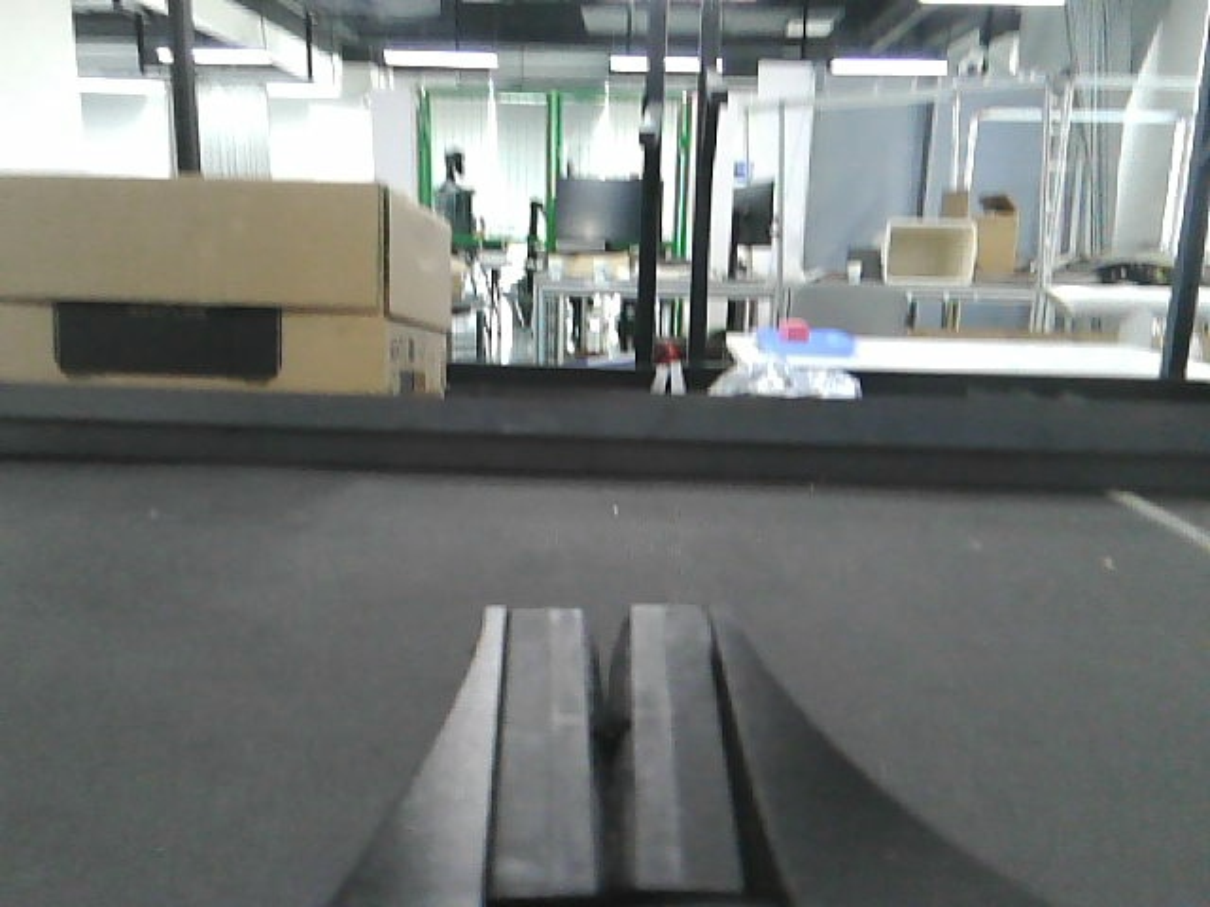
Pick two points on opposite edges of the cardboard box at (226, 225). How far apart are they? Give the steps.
True span ≈ 12.5 cm
Endpoints: (221, 305), (229, 181)
Apparent span = √((229 − 221)² + (305 − 181)²) = 124 px
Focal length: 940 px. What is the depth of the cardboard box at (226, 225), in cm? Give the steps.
Depth = focal length × true span ÷ apparent span = 940 × 12.5 ÷ 124 = 94.8 cm
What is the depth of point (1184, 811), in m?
0.41
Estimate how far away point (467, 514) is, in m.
0.81
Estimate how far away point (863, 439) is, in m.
0.91
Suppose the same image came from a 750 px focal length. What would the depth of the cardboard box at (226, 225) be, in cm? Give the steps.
Depth = focal length × true span ÷ apparent span = 750 × 12.5 ÷ 124 = 75.6 cm
